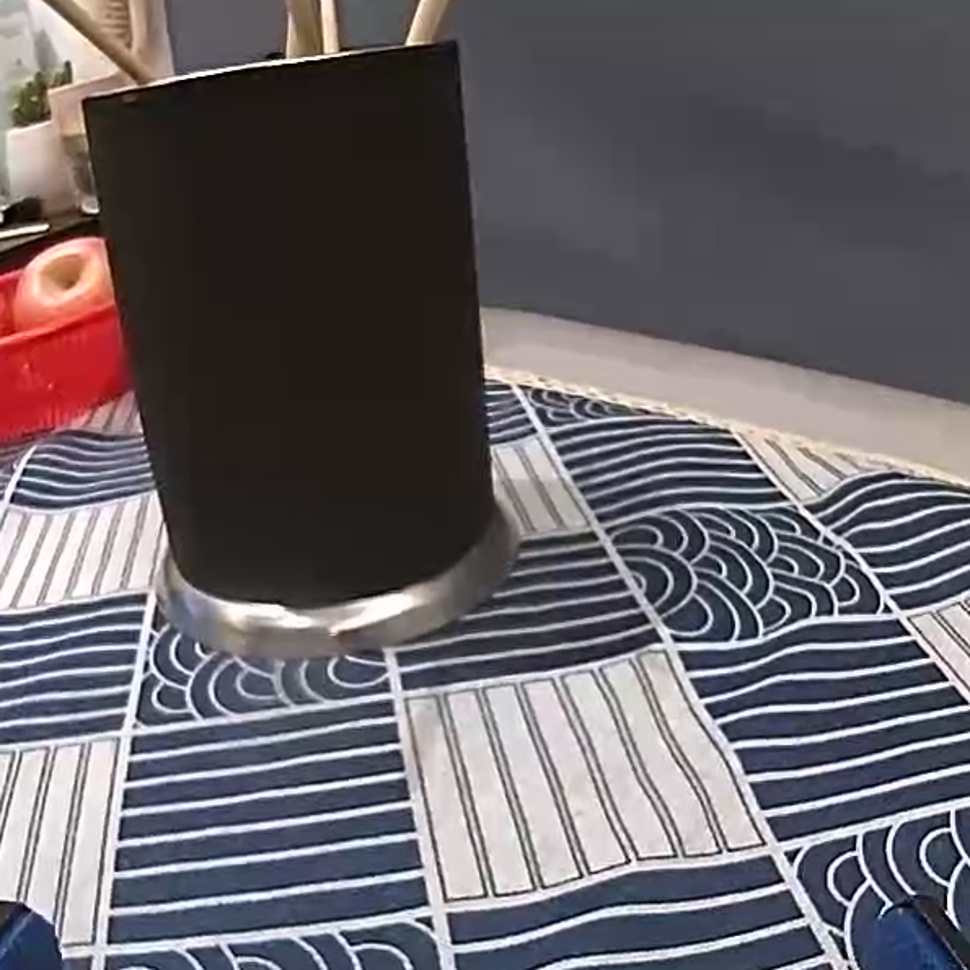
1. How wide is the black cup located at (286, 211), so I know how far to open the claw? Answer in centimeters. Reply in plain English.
The width across the black cup located at (286, 211) works out to 9.7 cm.
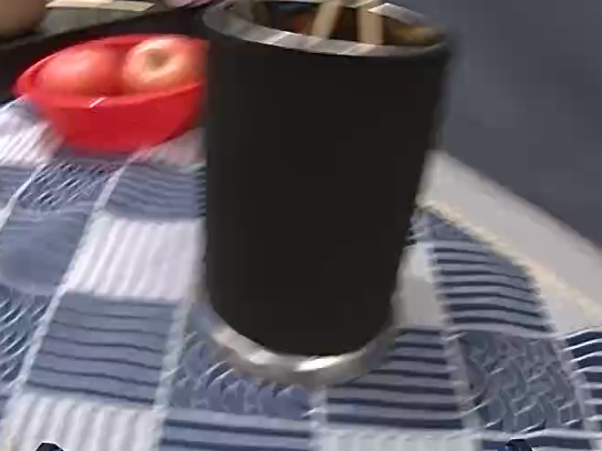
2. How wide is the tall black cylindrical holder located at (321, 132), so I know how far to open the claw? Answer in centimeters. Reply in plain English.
The width across the tall black cylindrical holder located at (321, 132) works out to 8.9 cm.
